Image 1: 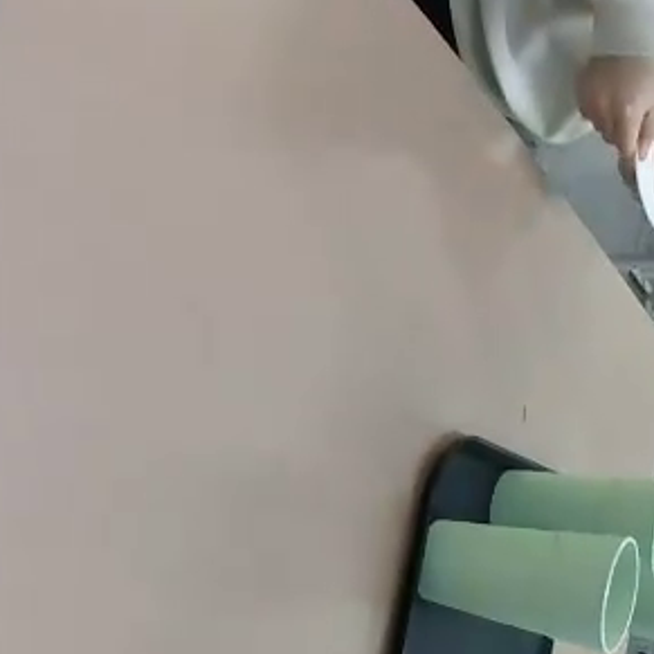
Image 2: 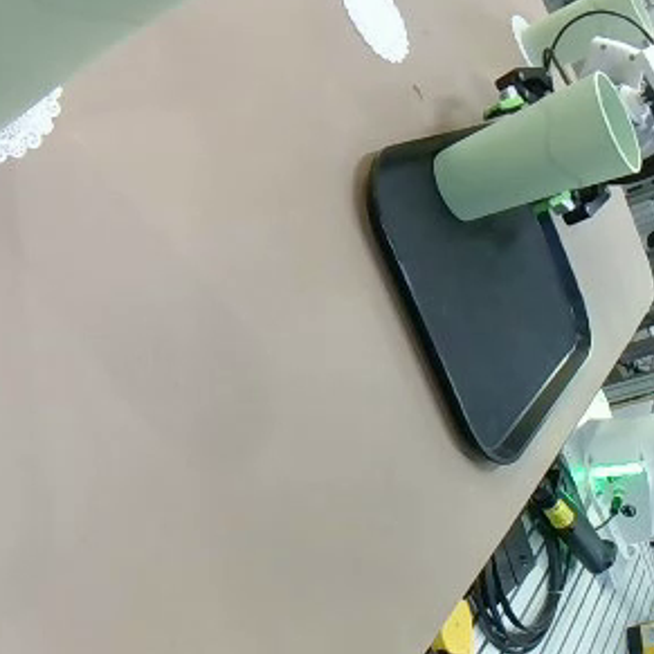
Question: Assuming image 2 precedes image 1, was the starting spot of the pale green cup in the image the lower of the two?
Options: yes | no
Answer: no

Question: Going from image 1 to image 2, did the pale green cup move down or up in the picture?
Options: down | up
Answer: up

